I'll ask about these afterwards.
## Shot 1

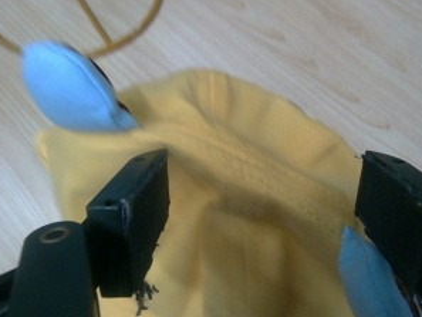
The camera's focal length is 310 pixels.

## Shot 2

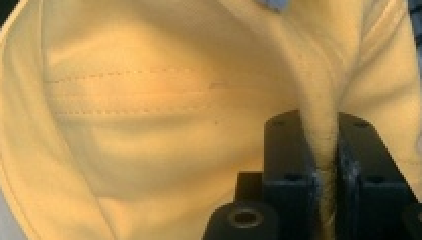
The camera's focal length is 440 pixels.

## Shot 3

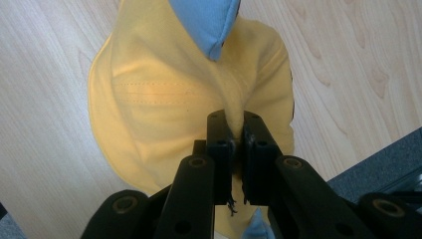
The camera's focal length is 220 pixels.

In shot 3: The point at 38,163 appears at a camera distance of 8 inches.
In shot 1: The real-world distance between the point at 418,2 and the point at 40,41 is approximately 14 inches.
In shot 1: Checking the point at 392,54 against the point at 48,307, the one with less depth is the point at 48,307.
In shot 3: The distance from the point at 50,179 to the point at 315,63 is 12 inches.
